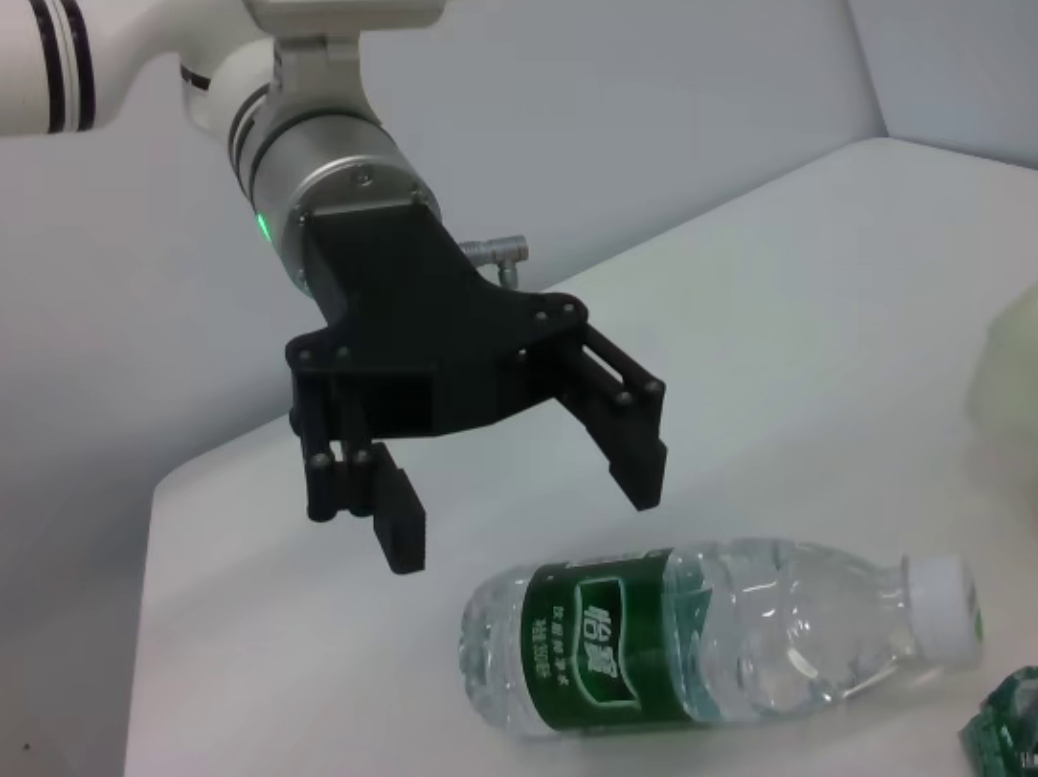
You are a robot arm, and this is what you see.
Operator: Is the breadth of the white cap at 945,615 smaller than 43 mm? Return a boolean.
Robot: true
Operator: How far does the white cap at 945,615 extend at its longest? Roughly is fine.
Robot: That's around 3 cm.
